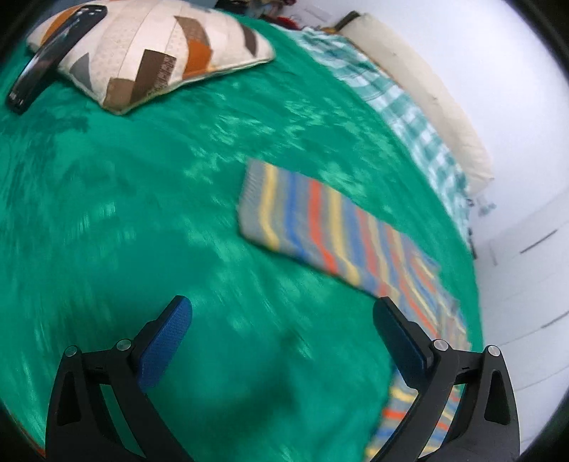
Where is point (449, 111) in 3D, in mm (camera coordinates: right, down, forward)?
(1241, -911, 1063)

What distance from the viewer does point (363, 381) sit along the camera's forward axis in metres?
0.160

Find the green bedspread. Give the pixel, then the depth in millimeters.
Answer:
[142,213], 120 millimeters

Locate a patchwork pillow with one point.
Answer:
(153, 53)

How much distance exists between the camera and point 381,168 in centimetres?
40.6

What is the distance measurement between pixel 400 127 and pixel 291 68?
35.91 inches

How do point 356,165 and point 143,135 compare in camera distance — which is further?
point 356,165

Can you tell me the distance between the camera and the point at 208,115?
194mm

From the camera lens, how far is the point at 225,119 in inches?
8.17

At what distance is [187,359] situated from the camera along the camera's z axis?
3.89 inches

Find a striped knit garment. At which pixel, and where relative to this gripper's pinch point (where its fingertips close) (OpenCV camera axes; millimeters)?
[320, 227], offset (38, -42, 78)

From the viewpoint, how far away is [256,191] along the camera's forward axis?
0.616 feet

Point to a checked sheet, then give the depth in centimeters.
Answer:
(398, 103), 105.1 centimeters

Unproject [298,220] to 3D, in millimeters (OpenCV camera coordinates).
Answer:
(15, -13, 197)

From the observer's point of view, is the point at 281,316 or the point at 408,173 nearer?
the point at 281,316

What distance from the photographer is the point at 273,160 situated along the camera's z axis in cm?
22.0

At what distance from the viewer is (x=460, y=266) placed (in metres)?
0.574

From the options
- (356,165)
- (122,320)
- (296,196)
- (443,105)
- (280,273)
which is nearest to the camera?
(122,320)

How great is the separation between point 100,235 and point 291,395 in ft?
0.527

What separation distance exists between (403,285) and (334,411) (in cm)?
19.1

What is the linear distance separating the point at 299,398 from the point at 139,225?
0.159 meters
